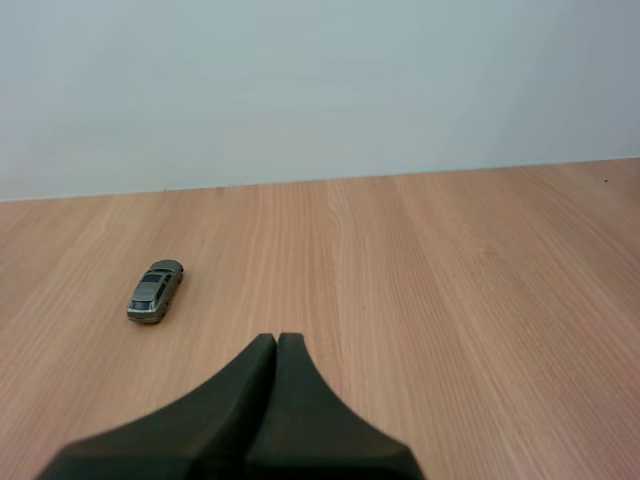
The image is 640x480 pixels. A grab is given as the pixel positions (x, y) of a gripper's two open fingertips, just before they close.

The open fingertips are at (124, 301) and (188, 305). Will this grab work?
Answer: Yes

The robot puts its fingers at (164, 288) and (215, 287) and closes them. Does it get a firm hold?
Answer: No

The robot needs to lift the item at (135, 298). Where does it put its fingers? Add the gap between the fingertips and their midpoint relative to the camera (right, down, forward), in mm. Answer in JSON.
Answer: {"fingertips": [[128, 294], [194, 290]], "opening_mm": 55, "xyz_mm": [-134, 40, 322]}

